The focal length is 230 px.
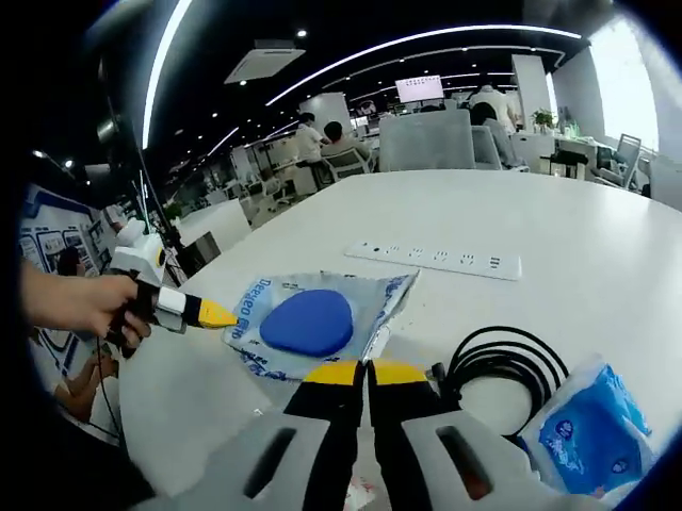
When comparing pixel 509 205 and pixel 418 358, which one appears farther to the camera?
pixel 509 205

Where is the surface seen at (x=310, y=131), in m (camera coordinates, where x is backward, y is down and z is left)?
(-3.281, -2.163, 0.848)

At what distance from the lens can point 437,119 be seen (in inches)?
33.23

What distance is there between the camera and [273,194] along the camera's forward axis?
448.1cm

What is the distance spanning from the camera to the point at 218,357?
0.873ft

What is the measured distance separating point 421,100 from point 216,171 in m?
5.057

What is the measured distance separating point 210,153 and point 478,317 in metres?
6.565

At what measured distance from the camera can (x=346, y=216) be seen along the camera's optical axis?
593mm

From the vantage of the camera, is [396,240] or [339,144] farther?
[339,144]

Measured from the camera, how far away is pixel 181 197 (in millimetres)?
3982

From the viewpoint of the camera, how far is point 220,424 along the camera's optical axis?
0.172 metres

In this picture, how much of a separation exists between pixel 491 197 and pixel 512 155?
1.258m

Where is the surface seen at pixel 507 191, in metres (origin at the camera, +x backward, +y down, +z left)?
(-0.505, -0.190, -0.401)

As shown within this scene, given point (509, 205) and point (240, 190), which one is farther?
point (240, 190)

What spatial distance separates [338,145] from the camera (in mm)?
2559

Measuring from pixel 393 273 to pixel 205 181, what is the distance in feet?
19.890

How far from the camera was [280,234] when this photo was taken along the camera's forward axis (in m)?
0.613

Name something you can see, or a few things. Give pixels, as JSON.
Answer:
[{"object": "pack", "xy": [313, 319]}]
